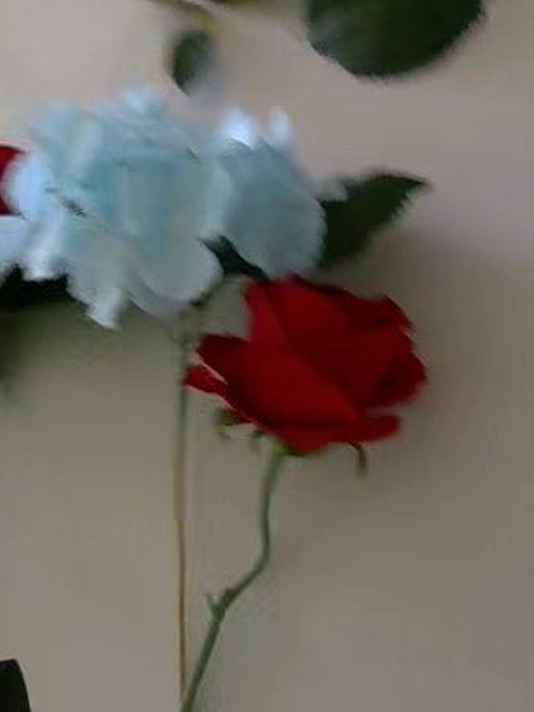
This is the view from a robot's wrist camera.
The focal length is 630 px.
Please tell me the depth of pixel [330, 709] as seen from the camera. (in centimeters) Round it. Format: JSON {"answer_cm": 25}
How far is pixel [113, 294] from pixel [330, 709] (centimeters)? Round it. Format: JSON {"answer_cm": 19}
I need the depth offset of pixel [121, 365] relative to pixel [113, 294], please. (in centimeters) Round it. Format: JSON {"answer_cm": 9}
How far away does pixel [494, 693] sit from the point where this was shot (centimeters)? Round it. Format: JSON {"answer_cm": 23}
